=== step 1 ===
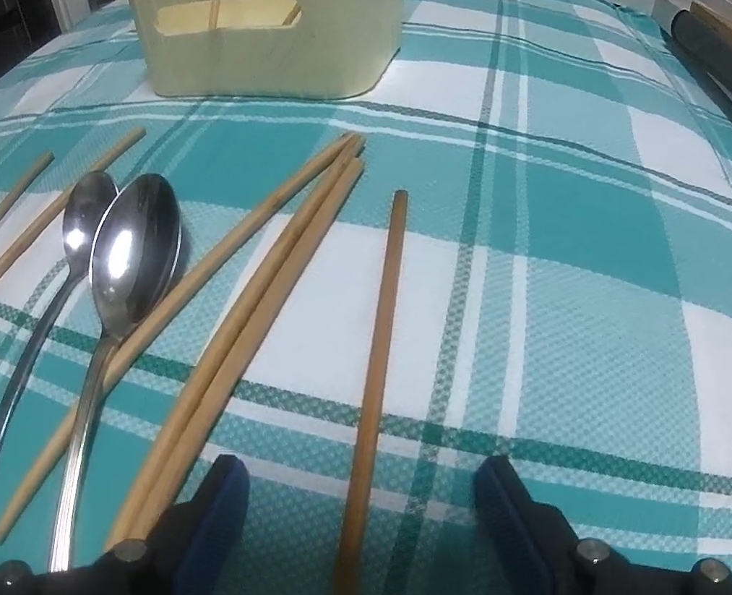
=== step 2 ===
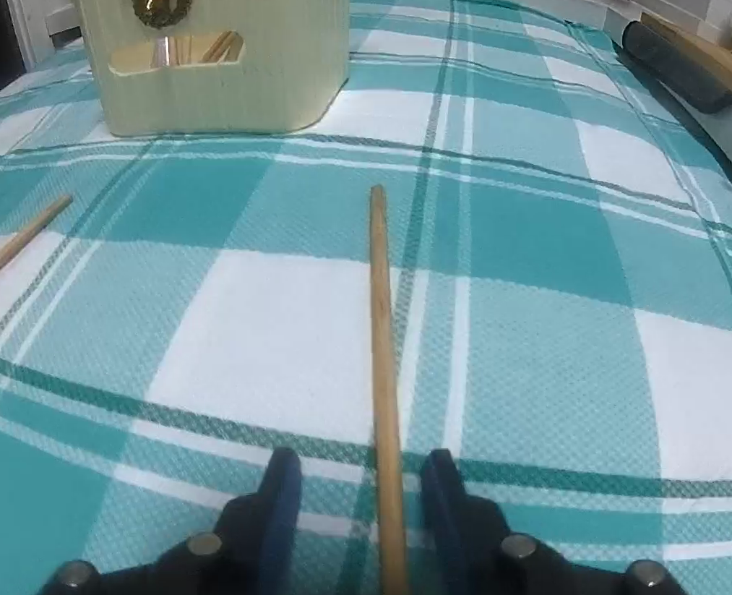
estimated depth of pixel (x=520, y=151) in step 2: 24.2 centimeters
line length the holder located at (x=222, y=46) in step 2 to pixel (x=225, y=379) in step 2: 18.9 centimeters
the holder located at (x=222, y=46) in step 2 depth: 21.4 centimeters
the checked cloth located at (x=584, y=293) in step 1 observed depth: 15.6 centimeters
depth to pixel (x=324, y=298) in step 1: 15.4 centimeters
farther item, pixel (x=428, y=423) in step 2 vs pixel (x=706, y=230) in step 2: Pixel (x=706, y=230) in step 2
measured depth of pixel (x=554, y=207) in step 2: 20.7 centimeters
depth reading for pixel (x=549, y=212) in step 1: 18.3 centimeters
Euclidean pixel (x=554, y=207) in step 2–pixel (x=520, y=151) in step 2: 5.3 centimeters
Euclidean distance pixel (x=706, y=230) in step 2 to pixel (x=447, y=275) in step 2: 18.0 centimeters
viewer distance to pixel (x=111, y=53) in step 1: 34.2 centimeters
